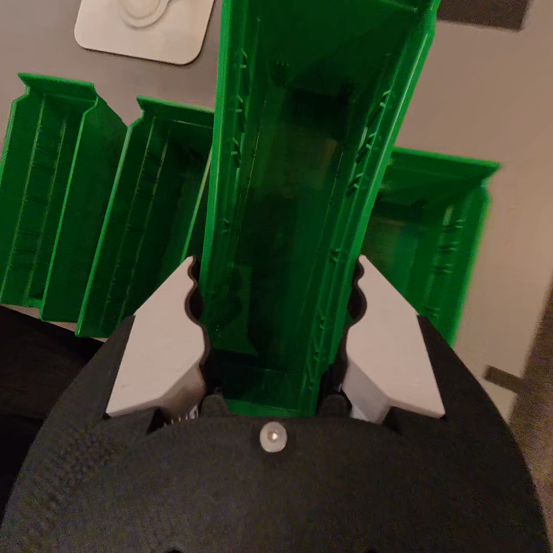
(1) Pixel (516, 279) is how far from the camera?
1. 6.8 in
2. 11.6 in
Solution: 2
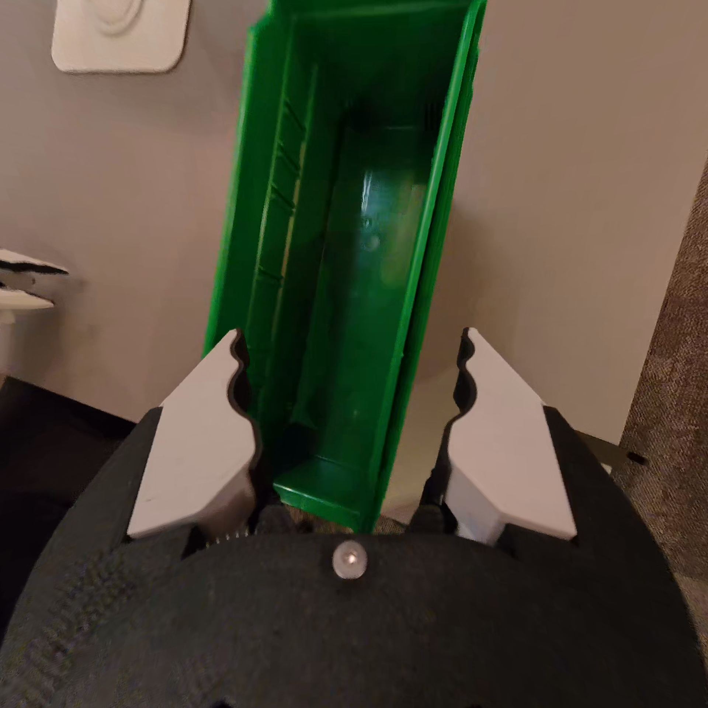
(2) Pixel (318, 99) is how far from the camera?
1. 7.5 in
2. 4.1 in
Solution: 1
